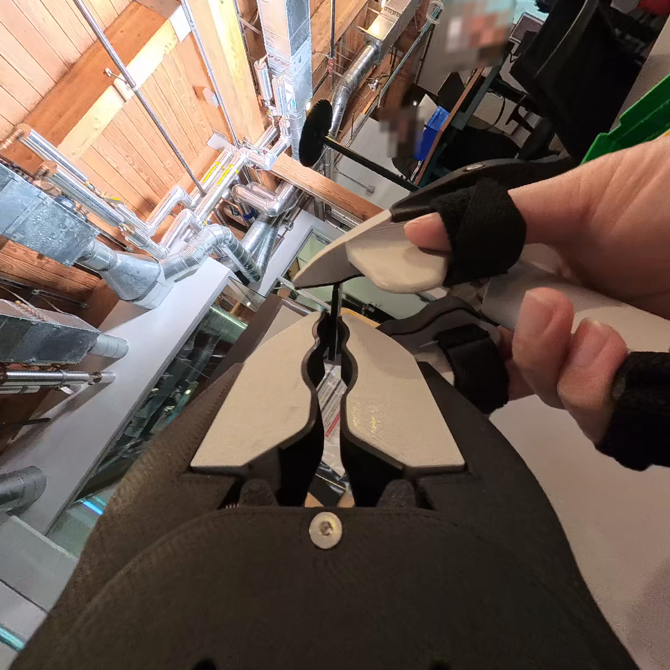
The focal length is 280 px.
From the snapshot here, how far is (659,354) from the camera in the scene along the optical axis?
0.240 ft

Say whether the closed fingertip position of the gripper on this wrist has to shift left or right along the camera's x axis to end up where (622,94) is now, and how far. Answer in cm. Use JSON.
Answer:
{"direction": "right", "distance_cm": 93.2}

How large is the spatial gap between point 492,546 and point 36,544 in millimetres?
3860

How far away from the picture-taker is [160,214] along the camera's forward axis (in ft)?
8.461

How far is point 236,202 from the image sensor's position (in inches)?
138.95

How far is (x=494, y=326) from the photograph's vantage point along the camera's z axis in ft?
0.473

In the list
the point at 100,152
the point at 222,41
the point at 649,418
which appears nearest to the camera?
the point at 649,418

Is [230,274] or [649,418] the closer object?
[649,418]

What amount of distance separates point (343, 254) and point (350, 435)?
0.270 ft

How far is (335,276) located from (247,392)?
0.235ft

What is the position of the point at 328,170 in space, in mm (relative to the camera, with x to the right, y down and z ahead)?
(-85, -2296, 3930)

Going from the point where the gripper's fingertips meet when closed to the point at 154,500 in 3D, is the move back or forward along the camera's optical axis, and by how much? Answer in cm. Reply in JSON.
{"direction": "back", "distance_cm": 8.7}

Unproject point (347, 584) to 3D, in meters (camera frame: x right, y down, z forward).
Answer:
(0.002, 0.038, 0.043)

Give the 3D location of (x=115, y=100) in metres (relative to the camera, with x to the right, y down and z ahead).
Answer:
(-1.471, -1.572, 1.886)

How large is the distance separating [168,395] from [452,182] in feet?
14.287

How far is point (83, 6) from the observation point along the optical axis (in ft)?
4.652

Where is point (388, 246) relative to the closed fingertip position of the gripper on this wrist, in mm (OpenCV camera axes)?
(23, -27, -31)

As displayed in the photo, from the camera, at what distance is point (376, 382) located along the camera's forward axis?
3.44 inches

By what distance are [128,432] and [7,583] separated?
140.5cm

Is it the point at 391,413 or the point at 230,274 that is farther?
the point at 230,274

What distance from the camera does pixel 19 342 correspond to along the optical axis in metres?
1.767

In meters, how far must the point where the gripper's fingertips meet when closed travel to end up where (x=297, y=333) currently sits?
0.037

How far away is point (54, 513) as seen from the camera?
2524mm

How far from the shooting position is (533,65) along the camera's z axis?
0.762 metres

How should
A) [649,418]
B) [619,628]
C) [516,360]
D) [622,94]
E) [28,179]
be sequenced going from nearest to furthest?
[649,418]
[516,360]
[619,628]
[622,94]
[28,179]

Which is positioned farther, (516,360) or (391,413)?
(516,360)

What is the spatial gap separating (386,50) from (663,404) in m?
5.636
